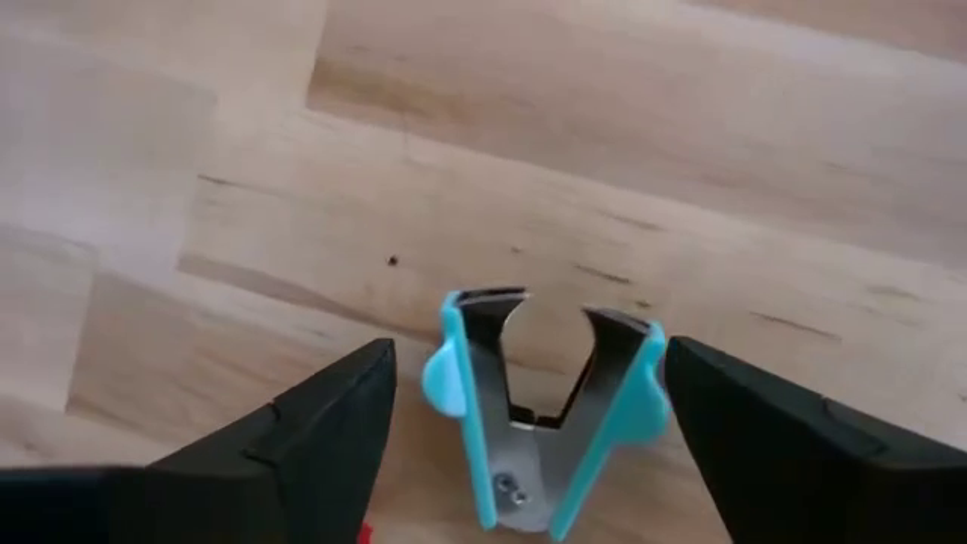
Query: How far does the teal staple remover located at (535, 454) sit from the gripper fingertips? A rough figure will do. Spell it out.
Result: two centimetres
